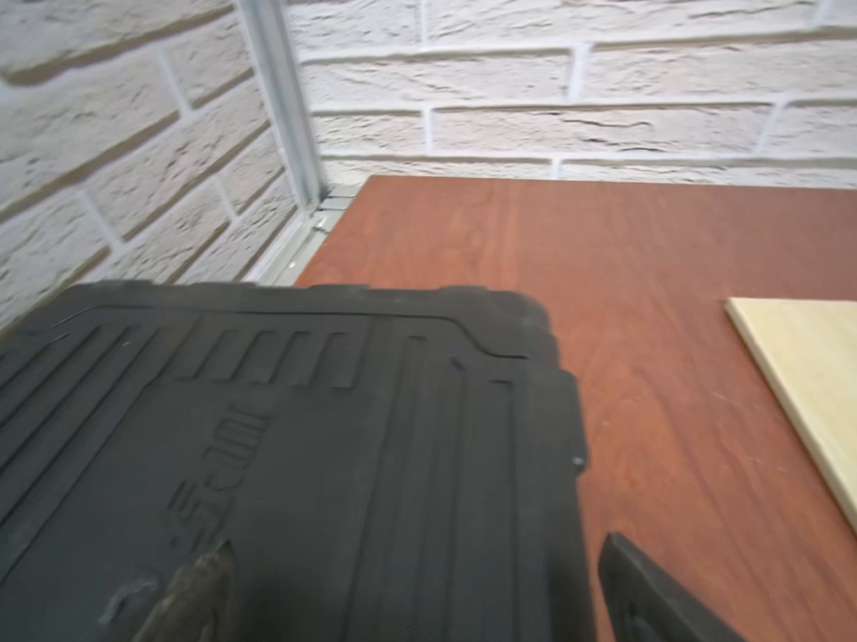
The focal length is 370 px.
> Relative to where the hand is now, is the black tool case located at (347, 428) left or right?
Left.
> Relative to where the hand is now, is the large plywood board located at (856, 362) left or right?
Right.
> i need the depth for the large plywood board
~218mm.
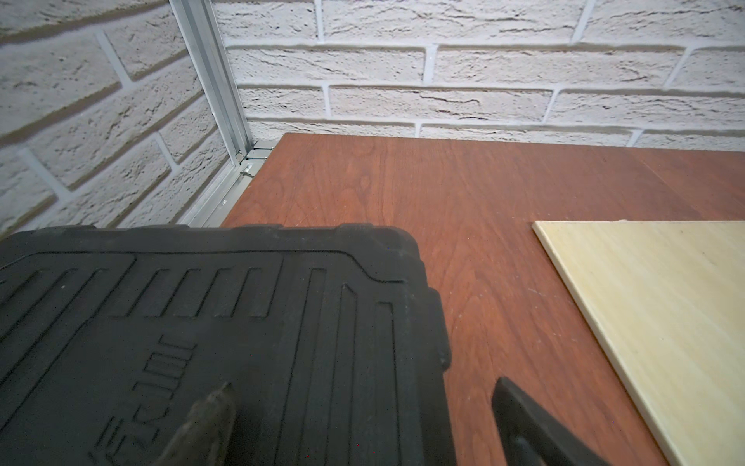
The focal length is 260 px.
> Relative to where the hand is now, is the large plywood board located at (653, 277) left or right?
Right.
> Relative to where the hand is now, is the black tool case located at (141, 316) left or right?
Left.
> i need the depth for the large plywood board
~225mm.
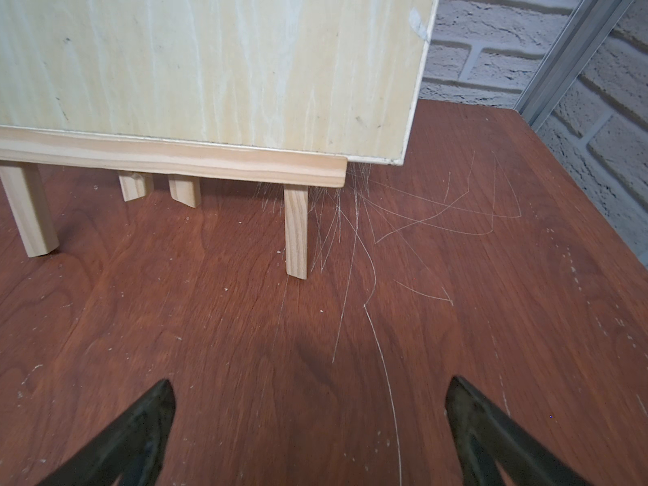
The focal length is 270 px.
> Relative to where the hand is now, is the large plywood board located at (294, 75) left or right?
Left.
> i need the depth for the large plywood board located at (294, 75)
~127mm.
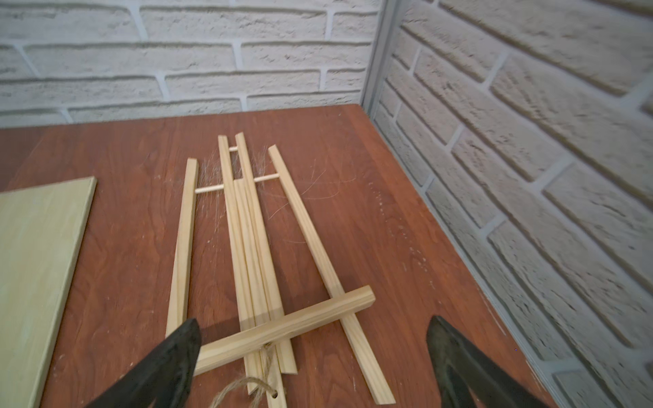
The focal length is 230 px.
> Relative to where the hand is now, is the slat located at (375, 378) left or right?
Right.
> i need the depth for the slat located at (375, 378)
~210mm.
